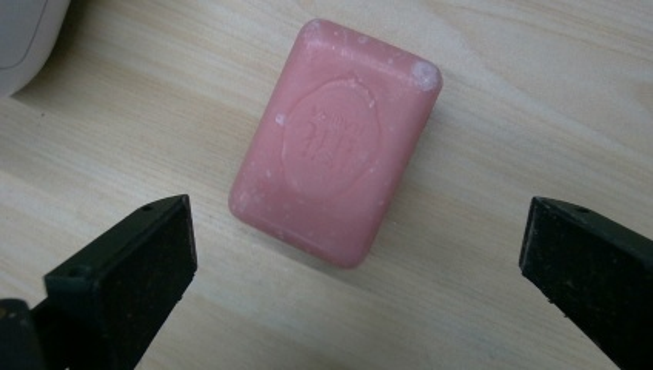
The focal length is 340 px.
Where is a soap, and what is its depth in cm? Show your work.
Location: (334, 142)
Edge pixels: (291, 242), (379, 40)
Span in the image = √((379 − 291)² + (242 − 40)²) = 220 px
Real span ≈ 7.5 cm
Distance from the camera = focal length × real span ÷ span in the image = 340 × 7.5 ÷ 220 = 11.6 cm
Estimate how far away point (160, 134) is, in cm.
14.8
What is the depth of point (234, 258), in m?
0.145
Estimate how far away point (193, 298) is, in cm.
14.6
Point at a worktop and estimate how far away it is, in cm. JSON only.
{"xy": [499, 116], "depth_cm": 13.3}
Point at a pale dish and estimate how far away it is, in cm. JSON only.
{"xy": [26, 39], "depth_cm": 11.9}
